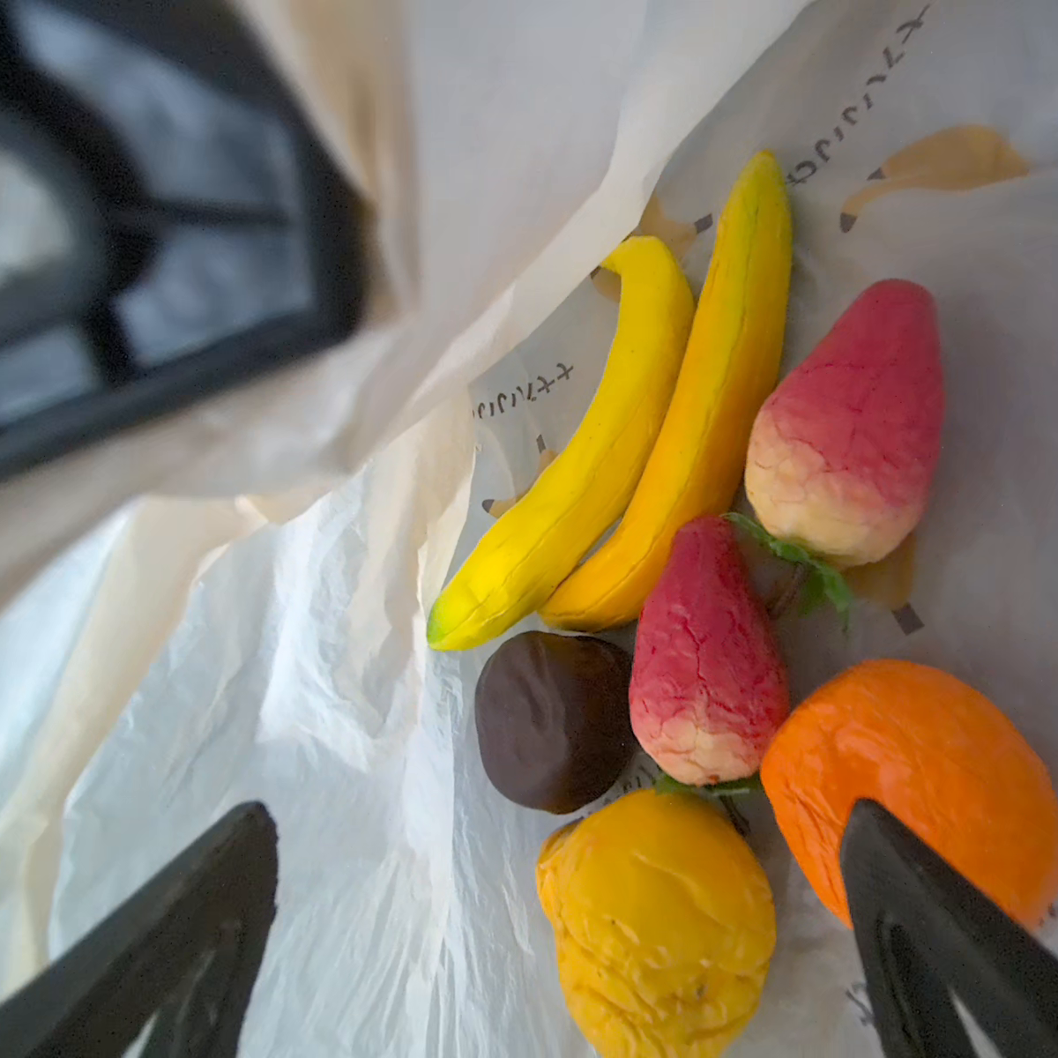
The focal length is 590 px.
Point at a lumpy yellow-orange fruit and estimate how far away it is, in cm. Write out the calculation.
Location: (656, 916)
Edge pixels: (556, 951), (773, 898)
Apparent size = sqrt((773 - 556)**2 + (951 - 898)**2) = 223 px
Physical size ~ 5.9 cm
Distance = focal length * physical size / apparent size = 590 * 5.9 / 223 = 15.6 cm
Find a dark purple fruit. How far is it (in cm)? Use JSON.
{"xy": [550, 723], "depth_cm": 19.6}
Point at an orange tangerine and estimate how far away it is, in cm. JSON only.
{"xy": [916, 778], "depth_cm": 12.2}
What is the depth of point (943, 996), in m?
0.076
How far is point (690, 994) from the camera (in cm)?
14.7
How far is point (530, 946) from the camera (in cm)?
23.0
